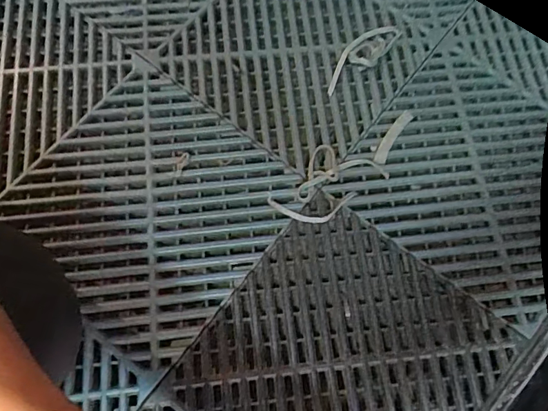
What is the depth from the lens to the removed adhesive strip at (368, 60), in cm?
42.8
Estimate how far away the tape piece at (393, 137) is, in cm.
40.7
